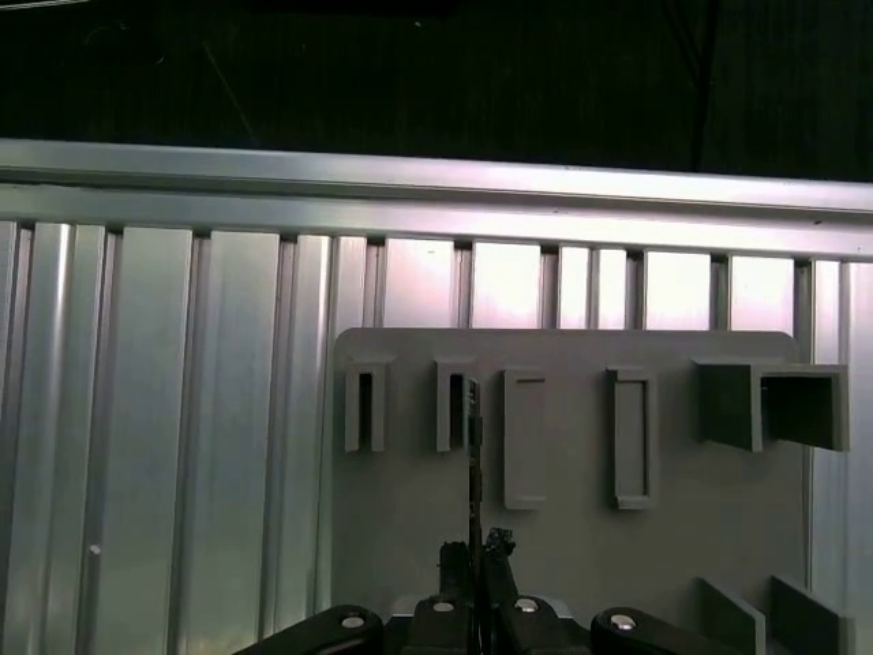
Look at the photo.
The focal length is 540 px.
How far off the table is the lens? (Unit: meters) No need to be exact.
about 0.24m

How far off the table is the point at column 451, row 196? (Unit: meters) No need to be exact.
about 0.00m

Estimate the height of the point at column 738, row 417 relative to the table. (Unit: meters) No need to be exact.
about 0.04m

